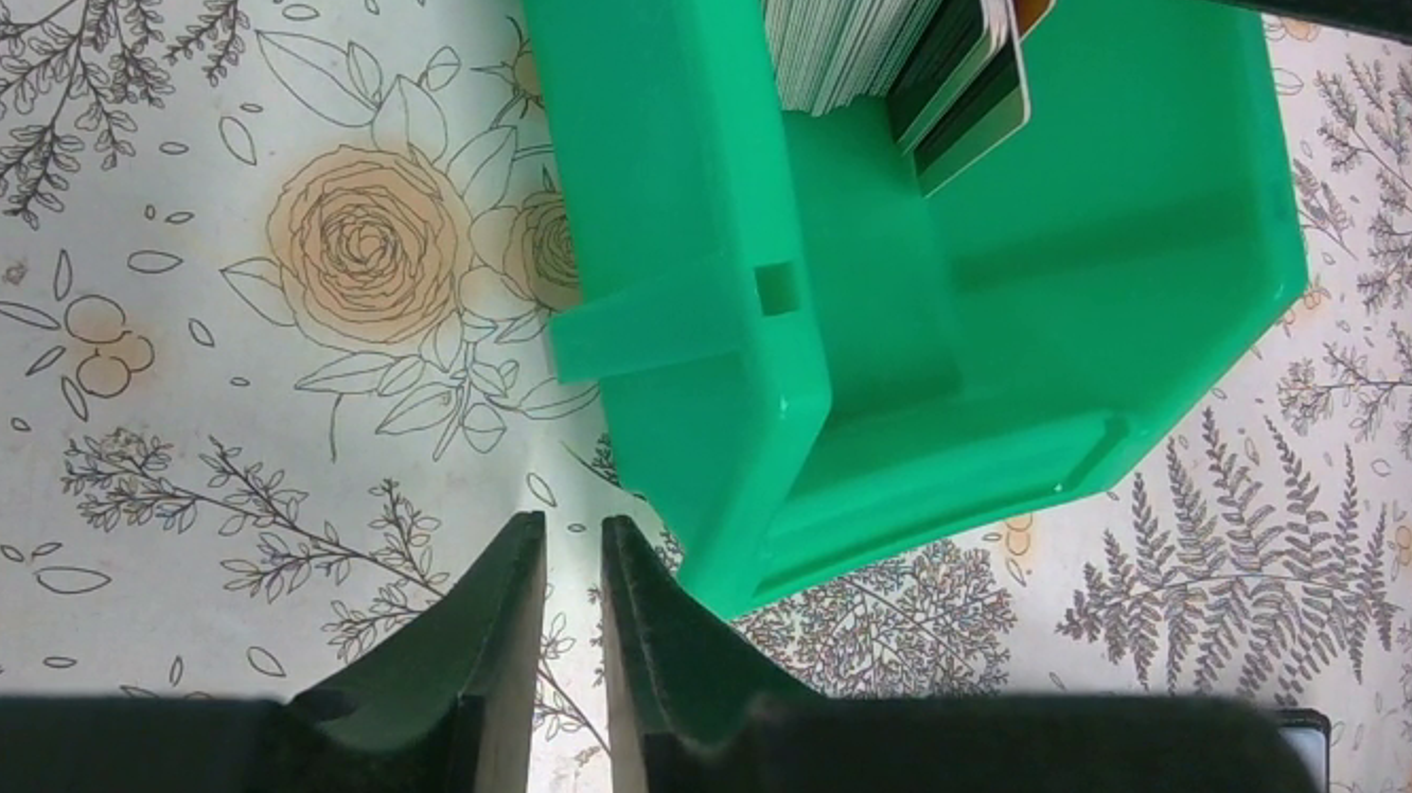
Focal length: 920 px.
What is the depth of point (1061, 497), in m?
0.199
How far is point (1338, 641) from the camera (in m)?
0.295
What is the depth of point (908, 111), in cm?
20.8
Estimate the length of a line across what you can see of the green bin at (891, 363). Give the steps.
Real span ≈ 13.5 cm
Opposite edges: (579, 261), (1280, 120)
Apparent span = √((1280 − 579)² + (261 − 120)²) = 715 px
